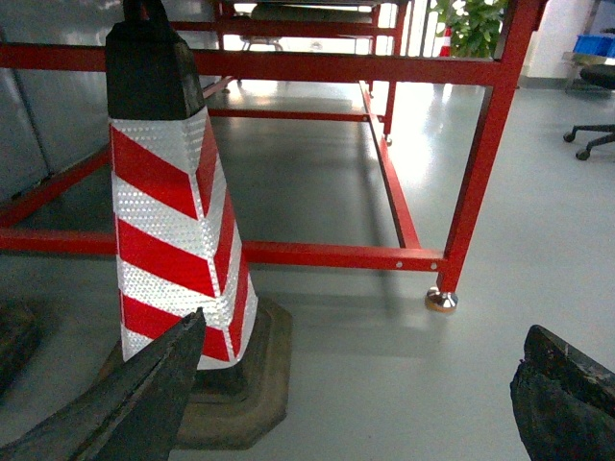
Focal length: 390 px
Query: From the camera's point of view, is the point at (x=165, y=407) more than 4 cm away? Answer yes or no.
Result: yes
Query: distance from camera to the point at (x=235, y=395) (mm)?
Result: 680 mm
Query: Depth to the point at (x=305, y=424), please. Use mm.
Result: 679 mm
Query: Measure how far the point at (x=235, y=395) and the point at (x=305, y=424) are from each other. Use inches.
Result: 5.2 in
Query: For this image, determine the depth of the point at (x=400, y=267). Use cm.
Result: 88.6 cm
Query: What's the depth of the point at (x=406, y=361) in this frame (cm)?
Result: 81.2 cm
